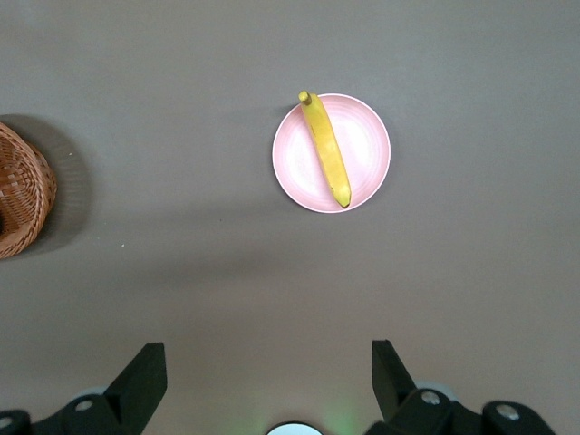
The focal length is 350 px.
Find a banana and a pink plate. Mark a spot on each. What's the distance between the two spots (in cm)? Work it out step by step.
Banana: at (313, 109), depth ~ 55.2 cm
Pink plate: at (361, 133), depth ~ 58.9 cm
Offset in the image plane ~ 8.8 cm
Depth offset = 58.9 - 55.2 = 3.7 cm
Total distance = sqrt(offset in the image plane**2 + depth offset**2) = sqrt(8.8**2 + 3.7**2) = 9.5 cm
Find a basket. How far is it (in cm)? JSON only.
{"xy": [27, 177], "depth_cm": 59.1}
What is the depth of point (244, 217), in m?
0.632
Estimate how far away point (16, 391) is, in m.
0.714
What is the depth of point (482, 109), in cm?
58.4
